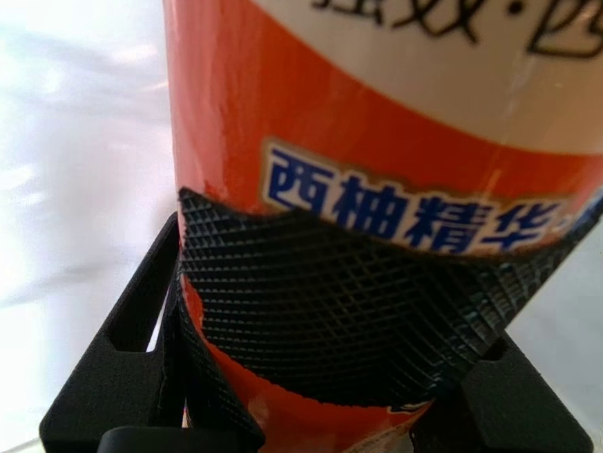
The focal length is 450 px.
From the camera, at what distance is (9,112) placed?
1.171 ft

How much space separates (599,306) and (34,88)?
557mm

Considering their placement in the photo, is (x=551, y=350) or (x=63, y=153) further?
(x=551, y=350)

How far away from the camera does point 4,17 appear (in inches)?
12.87

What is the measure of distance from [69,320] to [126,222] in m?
0.138

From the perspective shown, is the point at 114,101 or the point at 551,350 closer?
the point at 114,101

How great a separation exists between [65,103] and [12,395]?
0.358 meters

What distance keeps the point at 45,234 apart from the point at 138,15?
22.6cm

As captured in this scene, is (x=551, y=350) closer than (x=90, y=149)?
No

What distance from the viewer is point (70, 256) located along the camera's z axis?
1.455ft

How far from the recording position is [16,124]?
363 millimetres

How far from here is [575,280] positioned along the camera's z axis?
47.7 cm

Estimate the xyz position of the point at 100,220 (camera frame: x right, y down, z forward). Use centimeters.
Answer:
(-20.6, -0.7, 44.0)

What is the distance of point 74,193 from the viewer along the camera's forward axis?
41.6cm

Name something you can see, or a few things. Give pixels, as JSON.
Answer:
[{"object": "orange-labelled bottle", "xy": [398, 111]}]

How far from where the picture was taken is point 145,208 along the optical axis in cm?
45.7

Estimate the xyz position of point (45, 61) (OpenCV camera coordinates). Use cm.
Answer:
(-21.3, -13.8, 35.4)

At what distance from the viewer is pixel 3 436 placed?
50.9 cm
